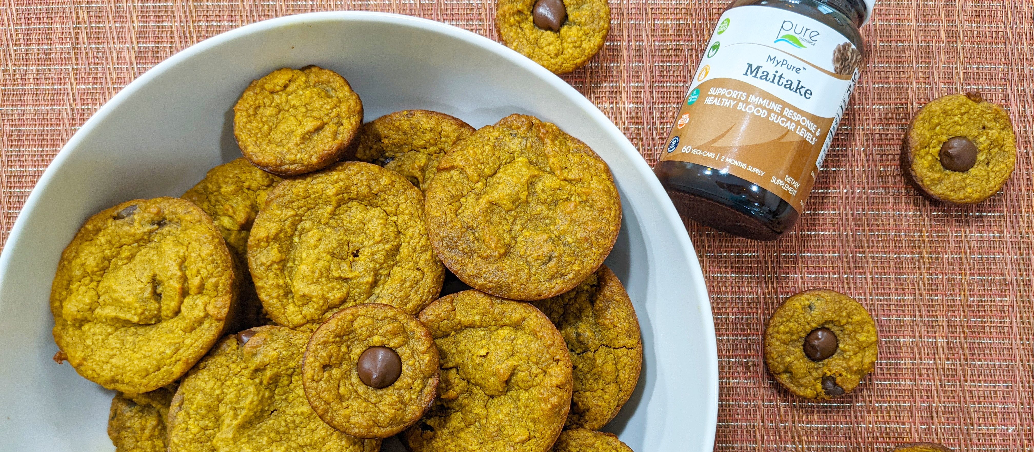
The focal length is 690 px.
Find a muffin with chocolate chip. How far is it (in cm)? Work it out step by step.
Position in the image: (370, 370)
Opposite edges: (305, 392), (437, 349)
Apparent size = sqrt((437 - 305)**2 + (392 - 349)**2) = 139 px
Real size ~ 4.8 cm
Depth = focal length * real size / apparent size = 690 * 4.8 / 139 = 23.8 cm
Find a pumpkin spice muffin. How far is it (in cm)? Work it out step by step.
Position in the image: (142, 294)
Opposite edges: (84, 377), (200, 209)
Apparent size = sqrt((200 - 84)**2 + (377 - 209)**2) = 204 px
Real size ~ 7.6 cm
Depth = focal length * real size / apparent size = 690 * 7.6 / 204 = 25.7 cm
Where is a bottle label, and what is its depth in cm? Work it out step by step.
Position in the image: (766, 99)
Opposite edges: (723, 169), (816, 21)
Apparent size = sqrt((816 - 723)**2 + (169 - 21)**2) = 175 px
Real size ~ 6.6 cm
Depth = focal length * real size / apparent size = 690 * 6.6 / 175 = 26.0 cm
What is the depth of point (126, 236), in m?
0.26
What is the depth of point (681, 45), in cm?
31.7
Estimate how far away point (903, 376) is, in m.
0.32
